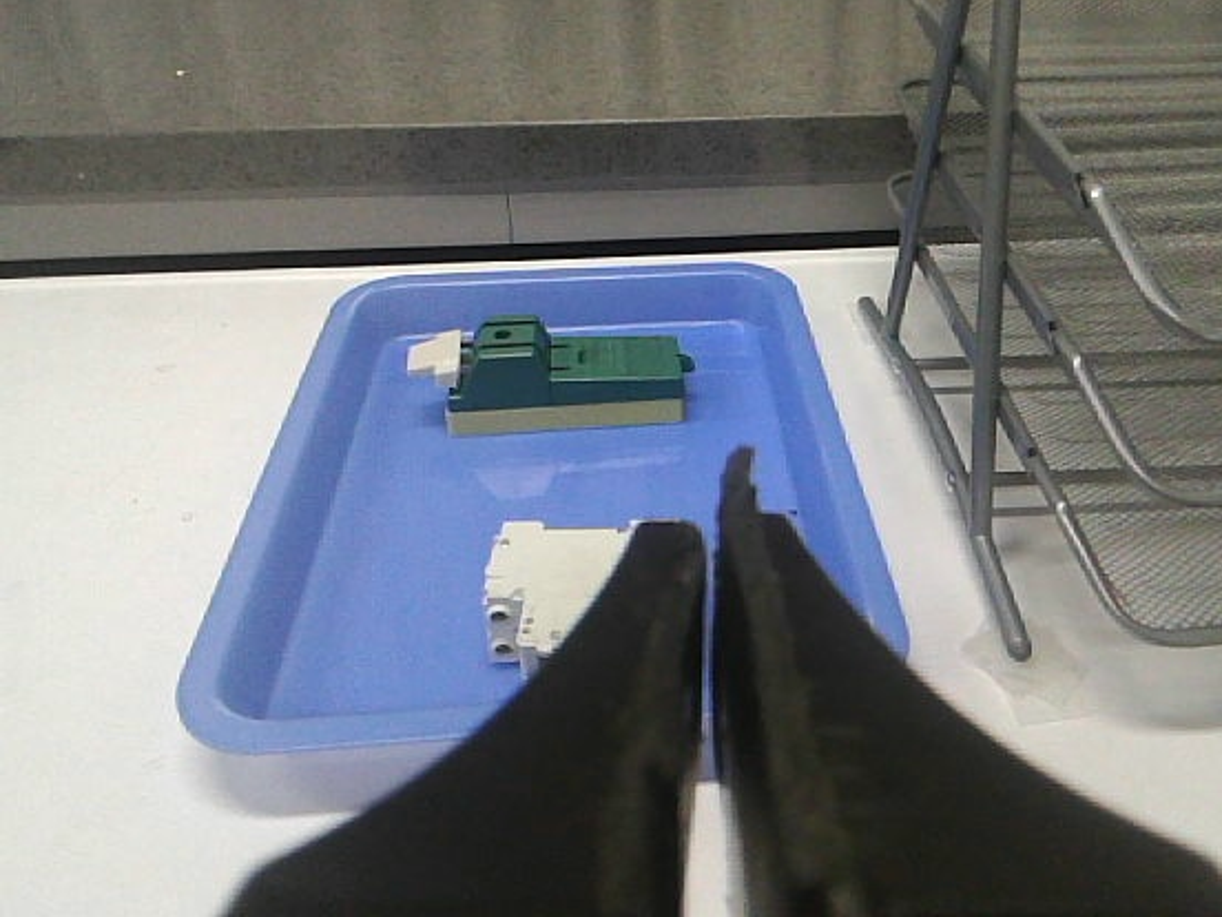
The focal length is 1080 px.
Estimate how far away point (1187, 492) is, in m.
0.364
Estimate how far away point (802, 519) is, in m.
0.497
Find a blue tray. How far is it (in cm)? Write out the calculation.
Location: (342, 627)
Edges: (236, 544), (841, 428)
Size in the image = sqrt((841 - 236)^2 + (544 - 428)^2) = 616 px
True size ≈ 26.6 cm
Distance from the camera = focal length * true size / size in the image = 1080 * 26.6 / 616 = 46.6 cm
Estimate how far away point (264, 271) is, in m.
0.702
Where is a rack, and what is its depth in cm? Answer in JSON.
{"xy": [1158, 209], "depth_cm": 42.8}
